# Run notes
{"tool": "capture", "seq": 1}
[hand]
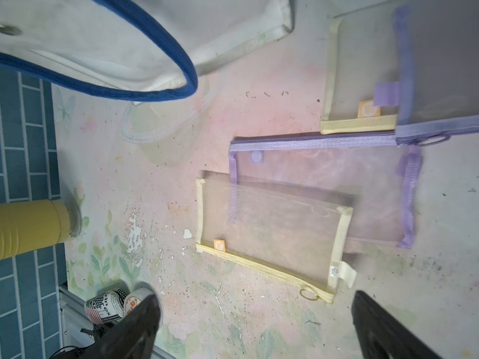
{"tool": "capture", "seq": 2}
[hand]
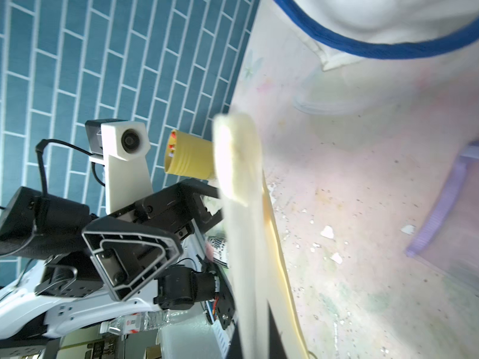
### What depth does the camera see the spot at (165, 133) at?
Around 26 inches

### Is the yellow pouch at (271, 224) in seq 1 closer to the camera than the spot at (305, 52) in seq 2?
Yes

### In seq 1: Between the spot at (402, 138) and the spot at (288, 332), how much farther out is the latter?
Around 3 inches

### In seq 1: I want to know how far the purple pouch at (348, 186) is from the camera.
Around 9 inches

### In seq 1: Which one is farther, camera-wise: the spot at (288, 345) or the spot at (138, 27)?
The spot at (288, 345)

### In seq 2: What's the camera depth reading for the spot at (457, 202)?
Around 7 inches

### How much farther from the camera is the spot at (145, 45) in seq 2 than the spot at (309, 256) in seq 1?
12 inches

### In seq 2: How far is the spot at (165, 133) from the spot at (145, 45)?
Around 9 inches

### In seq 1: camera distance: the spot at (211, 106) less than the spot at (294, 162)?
No

